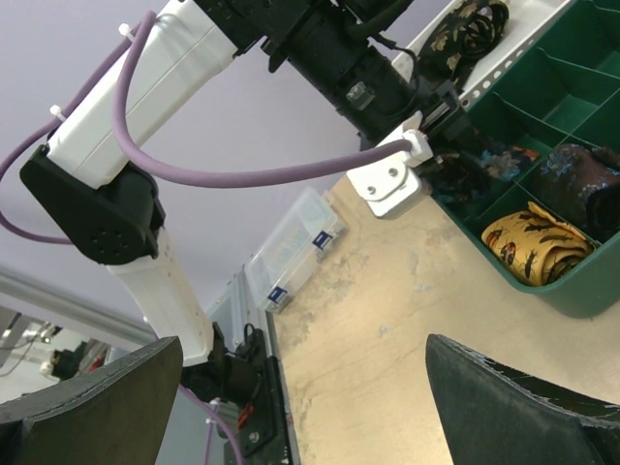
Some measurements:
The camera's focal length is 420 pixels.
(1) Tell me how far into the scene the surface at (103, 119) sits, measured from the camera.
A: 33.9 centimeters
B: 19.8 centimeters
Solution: A
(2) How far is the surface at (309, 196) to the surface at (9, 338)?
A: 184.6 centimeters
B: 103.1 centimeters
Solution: B
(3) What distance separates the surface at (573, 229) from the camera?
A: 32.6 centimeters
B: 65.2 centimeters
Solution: A
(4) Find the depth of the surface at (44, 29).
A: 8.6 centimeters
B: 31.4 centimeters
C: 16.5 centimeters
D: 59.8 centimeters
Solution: D
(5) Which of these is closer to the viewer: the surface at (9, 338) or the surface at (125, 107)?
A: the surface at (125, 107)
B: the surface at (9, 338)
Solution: A
